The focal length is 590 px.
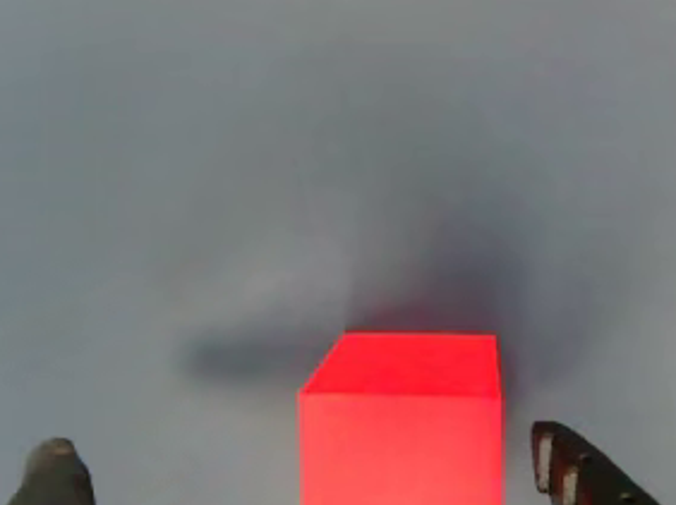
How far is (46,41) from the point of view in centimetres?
15.6

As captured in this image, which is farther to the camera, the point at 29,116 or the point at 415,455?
the point at 29,116

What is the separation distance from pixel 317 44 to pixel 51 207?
82mm

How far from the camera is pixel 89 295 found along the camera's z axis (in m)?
0.170

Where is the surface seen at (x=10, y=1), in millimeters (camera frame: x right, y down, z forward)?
(-81, -64, 157)

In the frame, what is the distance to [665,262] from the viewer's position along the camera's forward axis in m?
0.138

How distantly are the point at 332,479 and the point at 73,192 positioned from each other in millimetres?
100

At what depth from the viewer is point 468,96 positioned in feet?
0.447

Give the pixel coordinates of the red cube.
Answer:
[403,458]

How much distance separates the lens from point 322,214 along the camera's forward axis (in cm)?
15.3

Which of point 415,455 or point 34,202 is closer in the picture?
point 415,455

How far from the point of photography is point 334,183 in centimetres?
15.0

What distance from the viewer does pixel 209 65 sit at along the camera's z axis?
148mm

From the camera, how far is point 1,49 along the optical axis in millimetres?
159

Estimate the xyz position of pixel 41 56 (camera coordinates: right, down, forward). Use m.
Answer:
(-0.074, -0.050, 0.157)

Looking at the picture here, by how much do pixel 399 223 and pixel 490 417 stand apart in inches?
2.27

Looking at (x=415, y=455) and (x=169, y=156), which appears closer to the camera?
(x=415, y=455)

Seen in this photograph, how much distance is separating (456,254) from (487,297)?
14 mm
